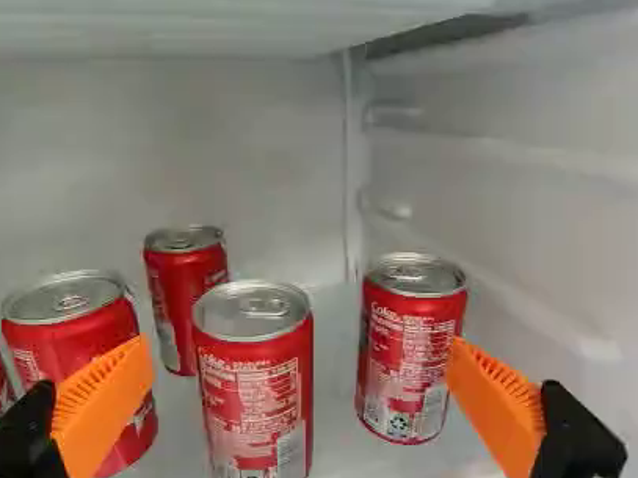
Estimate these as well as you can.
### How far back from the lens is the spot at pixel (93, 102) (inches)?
12.3 inches, roughly.

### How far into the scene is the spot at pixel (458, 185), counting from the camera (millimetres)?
Roughly 272 millimetres from the viewpoint.

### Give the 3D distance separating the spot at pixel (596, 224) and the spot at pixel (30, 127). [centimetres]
The distance is about 40.0 centimetres.

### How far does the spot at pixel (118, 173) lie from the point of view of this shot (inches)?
The camera is 13.1 inches from the spot at pixel (118, 173).

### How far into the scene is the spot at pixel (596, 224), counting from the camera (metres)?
Approximately 0.185 metres.

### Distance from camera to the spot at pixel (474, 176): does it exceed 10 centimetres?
yes

